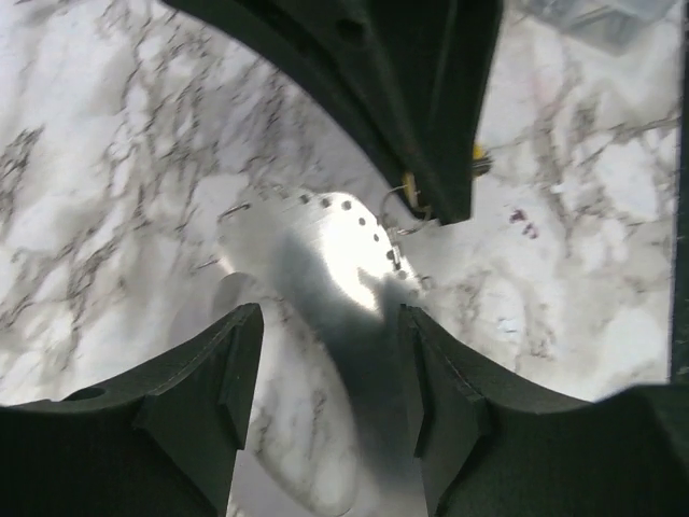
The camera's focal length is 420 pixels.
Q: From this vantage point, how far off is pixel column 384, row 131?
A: 5in
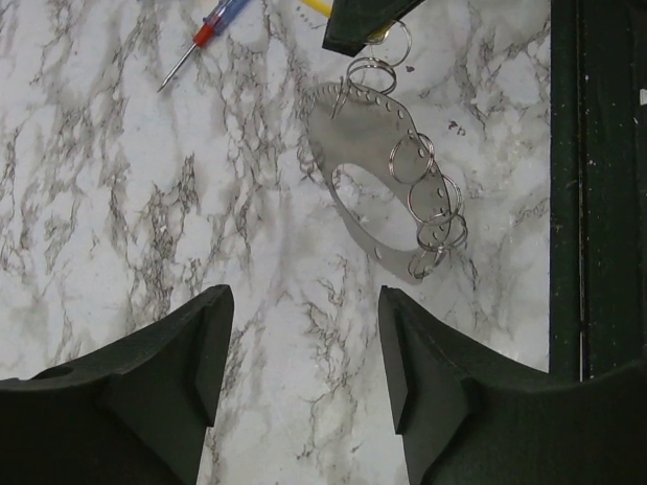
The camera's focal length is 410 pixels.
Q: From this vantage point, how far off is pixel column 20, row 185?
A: 20in
